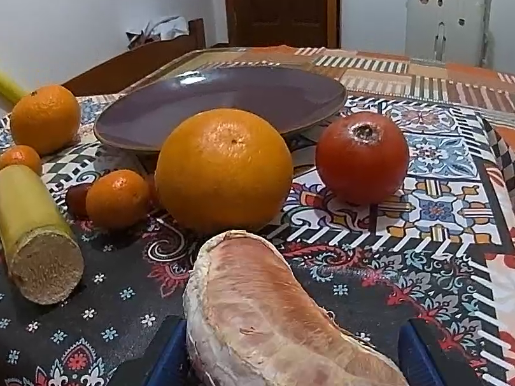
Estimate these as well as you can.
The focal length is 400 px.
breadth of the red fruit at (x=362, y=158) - 2 inches.
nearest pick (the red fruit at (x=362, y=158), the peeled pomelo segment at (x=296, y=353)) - The peeled pomelo segment.
